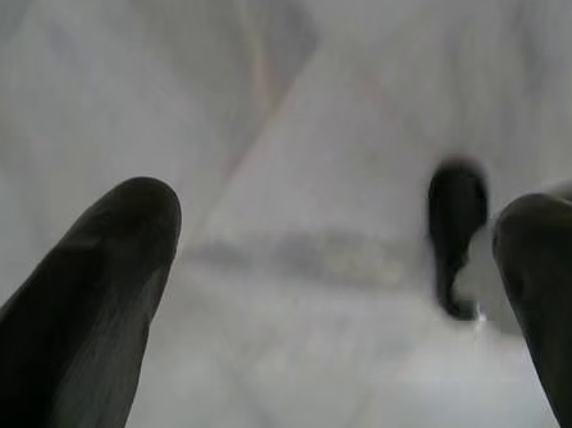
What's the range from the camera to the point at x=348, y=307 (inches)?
About 25.8 inches.
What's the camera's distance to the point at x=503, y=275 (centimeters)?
Looks like 10.1 centimeters.
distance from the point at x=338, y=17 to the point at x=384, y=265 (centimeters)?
About 30.0 centimeters.
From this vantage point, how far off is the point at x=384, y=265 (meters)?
The camera is 0.637 meters from the point at x=384, y=265.
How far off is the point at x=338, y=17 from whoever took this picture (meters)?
I'd estimate 0.586 meters.
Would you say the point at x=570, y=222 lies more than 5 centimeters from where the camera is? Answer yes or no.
yes
